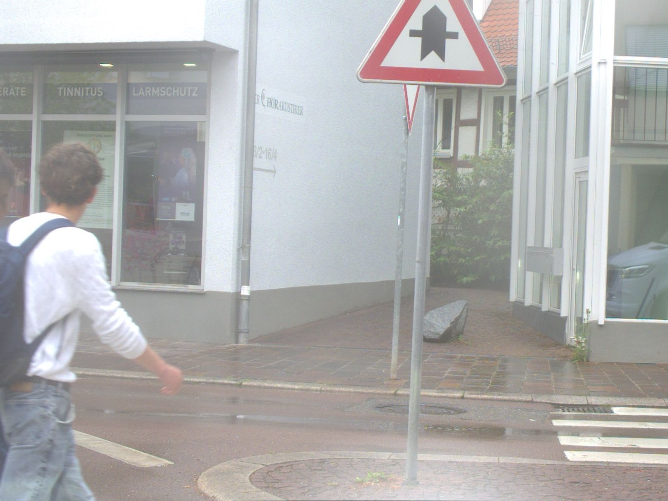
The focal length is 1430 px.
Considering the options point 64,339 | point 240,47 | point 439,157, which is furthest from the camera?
point 439,157

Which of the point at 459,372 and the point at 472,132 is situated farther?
the point at 472,132

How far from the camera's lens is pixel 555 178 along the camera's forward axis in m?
19.8

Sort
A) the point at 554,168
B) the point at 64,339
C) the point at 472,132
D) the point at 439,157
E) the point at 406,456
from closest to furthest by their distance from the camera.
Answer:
the point at 64,339 < the point at 406,456 < the point at 554,168 < the point at 439,157 < the point at 472,132

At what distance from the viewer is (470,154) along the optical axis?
29098mm

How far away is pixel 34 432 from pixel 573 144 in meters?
14.7

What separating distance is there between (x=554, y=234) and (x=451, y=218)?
7.84 meters

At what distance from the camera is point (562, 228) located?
1854 centimetres

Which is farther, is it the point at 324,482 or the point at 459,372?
the point at 459,372

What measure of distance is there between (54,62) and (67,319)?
13014 mm

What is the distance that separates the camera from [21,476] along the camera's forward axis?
177 inches

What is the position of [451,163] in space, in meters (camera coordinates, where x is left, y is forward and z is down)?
(-2.18, 26.54, -1.61)

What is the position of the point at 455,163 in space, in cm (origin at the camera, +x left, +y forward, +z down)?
(-226, 2659, -160)

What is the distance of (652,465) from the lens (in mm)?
9552

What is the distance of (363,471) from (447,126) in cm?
1657

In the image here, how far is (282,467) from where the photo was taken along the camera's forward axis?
28.9 feet

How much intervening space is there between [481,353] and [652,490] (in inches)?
330

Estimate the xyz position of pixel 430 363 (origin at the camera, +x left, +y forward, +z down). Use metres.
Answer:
(-1.05, 15.55, 1.22)

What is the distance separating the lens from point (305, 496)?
7961 millimetres

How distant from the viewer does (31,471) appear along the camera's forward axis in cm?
453

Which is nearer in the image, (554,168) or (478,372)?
(478,372)

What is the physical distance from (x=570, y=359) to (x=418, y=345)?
1.93m

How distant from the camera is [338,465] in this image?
29.0 feet
